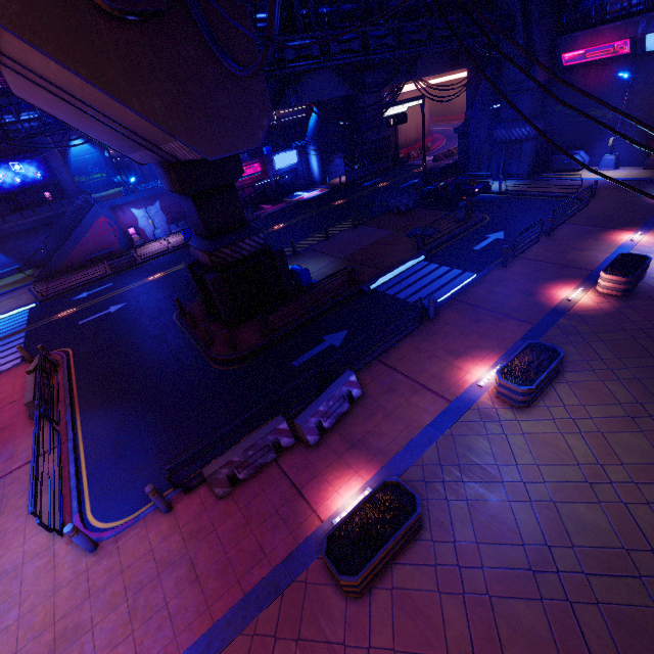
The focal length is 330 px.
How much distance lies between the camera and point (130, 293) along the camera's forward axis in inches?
917

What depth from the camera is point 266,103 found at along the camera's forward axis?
9898mm

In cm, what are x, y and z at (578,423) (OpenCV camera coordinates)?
(656, 251, 852)

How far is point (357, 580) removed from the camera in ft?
19.5

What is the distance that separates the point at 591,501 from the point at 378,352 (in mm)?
7138

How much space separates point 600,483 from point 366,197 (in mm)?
30304

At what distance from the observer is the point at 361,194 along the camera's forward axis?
112ft

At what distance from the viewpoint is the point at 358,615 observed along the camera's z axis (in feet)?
20.4

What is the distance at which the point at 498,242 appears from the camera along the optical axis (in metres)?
18.6

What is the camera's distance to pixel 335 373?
11.1 metres

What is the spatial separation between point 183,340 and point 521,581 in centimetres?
1548

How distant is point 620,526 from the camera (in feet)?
21.5

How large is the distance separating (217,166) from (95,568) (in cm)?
1396

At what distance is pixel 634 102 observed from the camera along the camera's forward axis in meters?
22.7

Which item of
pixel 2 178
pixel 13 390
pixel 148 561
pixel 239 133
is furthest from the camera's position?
pixel 2 178

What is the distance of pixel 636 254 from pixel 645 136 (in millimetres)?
17706

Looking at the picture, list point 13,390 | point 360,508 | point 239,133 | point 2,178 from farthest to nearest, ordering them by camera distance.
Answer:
1. point 2,178
2. point 13,390
3. point 239,133
4. point 360,508

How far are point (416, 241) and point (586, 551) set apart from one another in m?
17.2

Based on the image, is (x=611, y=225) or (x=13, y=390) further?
(x=611, y=225)

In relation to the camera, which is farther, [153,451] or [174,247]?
[174,247]

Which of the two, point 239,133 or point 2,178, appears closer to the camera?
point 239,133

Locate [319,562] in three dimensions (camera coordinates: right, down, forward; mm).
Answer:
(-165, 5084, 7059)

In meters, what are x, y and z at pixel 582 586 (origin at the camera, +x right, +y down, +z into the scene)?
(4.65, 4.70, 5.94)
